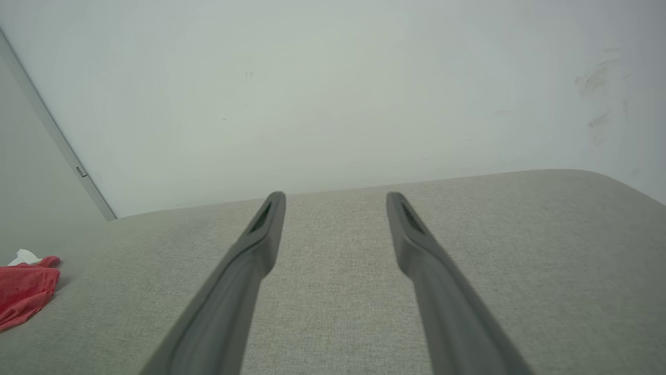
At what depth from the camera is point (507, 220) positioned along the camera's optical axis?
0.324 meters

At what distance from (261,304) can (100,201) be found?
903 mm

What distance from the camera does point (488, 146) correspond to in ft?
1.906

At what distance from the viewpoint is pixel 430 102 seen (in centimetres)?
56.1

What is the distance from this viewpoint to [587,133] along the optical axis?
53.4 cm

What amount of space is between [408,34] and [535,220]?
0.417 meters

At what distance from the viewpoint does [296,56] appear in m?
0.563

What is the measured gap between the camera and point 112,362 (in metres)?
0.247

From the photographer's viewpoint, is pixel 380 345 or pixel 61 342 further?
pixel 61 342

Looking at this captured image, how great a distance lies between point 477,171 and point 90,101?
1.055 meters

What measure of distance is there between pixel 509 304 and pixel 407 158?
43.6cm

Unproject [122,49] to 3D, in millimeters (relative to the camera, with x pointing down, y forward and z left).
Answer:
(-340, 610, 522)

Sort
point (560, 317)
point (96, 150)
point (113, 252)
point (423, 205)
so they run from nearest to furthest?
point (560, 317), point (423, 205), point (113, 252), point (96, 150)

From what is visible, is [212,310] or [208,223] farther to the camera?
[208,223]

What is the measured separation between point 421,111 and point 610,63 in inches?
14.88

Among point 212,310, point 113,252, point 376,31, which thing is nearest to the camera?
point 212,310

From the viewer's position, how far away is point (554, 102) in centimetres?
52.0

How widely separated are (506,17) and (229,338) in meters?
0.655

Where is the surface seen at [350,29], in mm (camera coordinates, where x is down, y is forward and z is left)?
(-323, 523, -39)

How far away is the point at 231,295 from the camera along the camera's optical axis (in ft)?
0.217

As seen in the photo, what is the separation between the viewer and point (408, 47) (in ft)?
1.712

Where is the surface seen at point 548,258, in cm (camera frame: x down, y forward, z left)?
(7.7, 25.9, -22.9)

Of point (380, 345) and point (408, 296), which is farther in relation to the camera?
point (408, 296)
